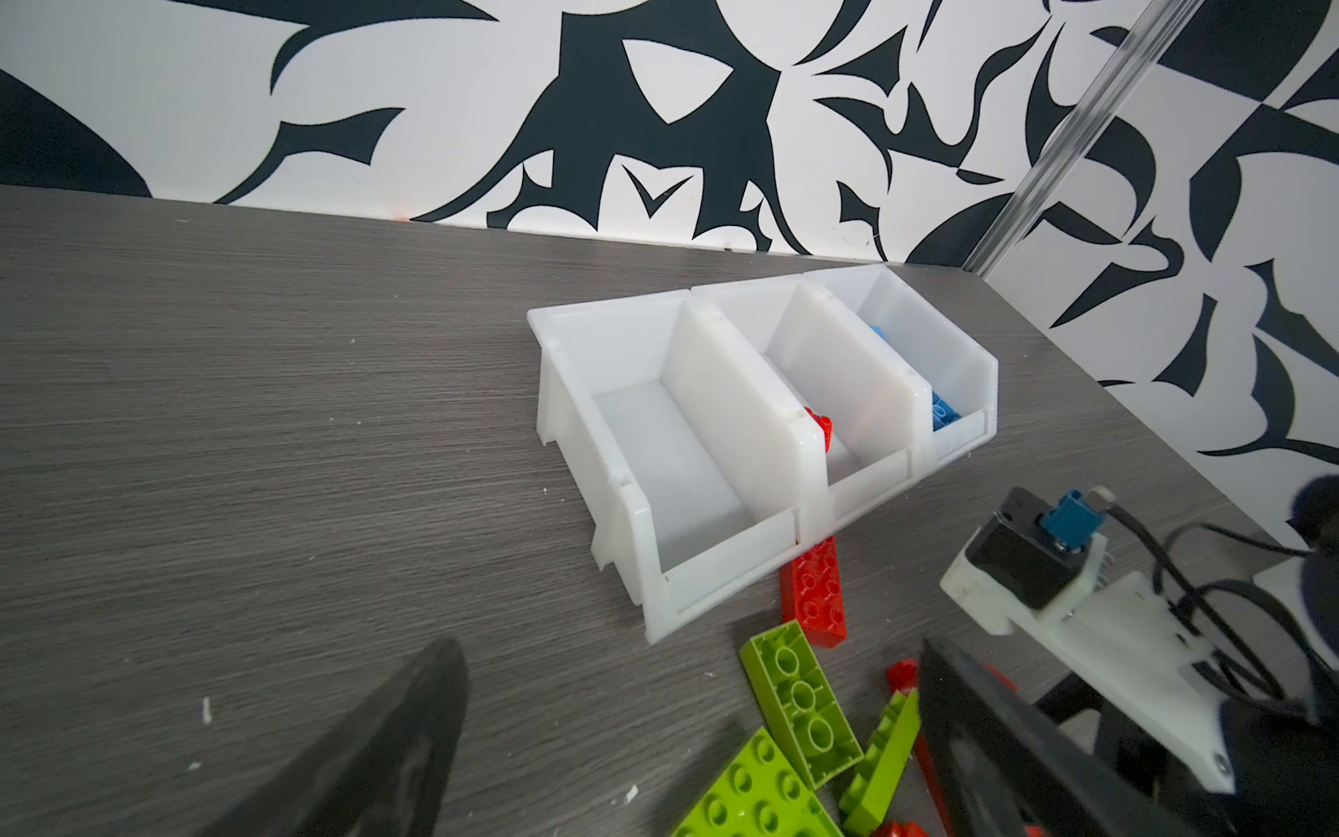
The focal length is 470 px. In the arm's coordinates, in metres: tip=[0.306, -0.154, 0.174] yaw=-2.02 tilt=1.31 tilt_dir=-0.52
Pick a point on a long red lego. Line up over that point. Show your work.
Long red lego: at (816, 591)
Where the gripper would land: (580, 822)
Error right in the image ~ 0.124 m
Error up in the image ~ 0.102 m
Image right, in the arm's axes = (cos(yaw), sin(yaw)) = (cos(-2.02), sin(-2.02)) = (-0.434, -0.901)
Image up, in the arm's axes = (-sin(yaw), cos(yaw)) = (0.901, -0.434)
Move = error right * image right + error up * image up = 0.124 * (-0.434, -0.901) + 0.102 * (0.901, -0.434) = (0.038, -0.156) m
Goal = tip + move = (0.306, -0.154) + (0.038, -0.156) = (0.344, -0.310) m
Length of the move = sqrt(0.038**2 + (-0.156)**2) = 0.161 m
Already lined up (within 0.02 m)? 0.161 >= 0.02, so no
